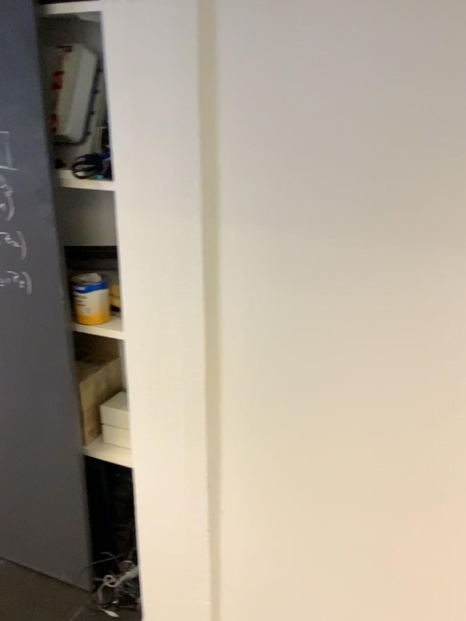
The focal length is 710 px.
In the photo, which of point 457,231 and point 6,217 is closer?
point 457,231

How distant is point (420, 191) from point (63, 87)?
97 centimetres

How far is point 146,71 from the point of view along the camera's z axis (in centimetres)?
148

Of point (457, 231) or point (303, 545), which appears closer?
point (457, 231)

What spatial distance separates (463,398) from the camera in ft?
4.64

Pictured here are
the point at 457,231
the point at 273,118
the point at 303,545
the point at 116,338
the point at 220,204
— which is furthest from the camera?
the point at 116,338

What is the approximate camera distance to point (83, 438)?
207 centimetres

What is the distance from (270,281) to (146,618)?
1.11m

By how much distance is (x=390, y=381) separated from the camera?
1474 mm

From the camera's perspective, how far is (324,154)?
1.39 meters

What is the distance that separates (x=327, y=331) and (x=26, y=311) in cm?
87

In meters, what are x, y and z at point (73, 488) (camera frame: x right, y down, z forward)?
(-0.47, 0.53, 2.06)

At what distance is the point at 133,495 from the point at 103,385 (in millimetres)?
351

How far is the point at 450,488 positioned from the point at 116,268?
100cm

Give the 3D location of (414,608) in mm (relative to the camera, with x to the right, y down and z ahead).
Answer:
(413, 681, 1617)

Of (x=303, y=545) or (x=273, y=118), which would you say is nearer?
(x=273, y=118)

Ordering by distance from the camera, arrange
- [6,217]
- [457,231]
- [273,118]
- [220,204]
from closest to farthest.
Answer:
[457,231] < [273,118] < [220,204] < [6,217]

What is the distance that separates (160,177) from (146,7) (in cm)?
34

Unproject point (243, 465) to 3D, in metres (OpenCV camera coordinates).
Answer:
(0.03, 0.37, 1.71)

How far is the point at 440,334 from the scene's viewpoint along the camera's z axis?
1.40 meters

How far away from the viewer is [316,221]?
4.72 feet

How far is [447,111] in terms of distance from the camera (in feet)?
4.16

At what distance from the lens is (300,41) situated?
134 centimetres
